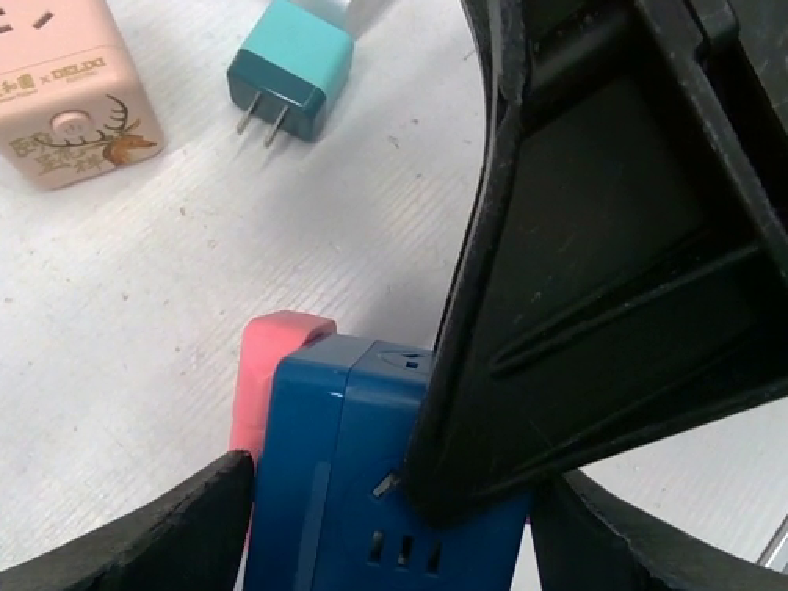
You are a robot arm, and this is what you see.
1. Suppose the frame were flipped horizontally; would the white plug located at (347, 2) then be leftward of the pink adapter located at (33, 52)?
Yes.
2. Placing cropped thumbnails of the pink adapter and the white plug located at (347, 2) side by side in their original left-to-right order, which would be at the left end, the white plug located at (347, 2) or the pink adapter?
The pink adapter.
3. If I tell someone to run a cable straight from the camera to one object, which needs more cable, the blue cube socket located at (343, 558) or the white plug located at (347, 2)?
The white plug.
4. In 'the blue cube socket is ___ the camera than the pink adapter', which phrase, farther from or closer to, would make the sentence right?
Closer to.
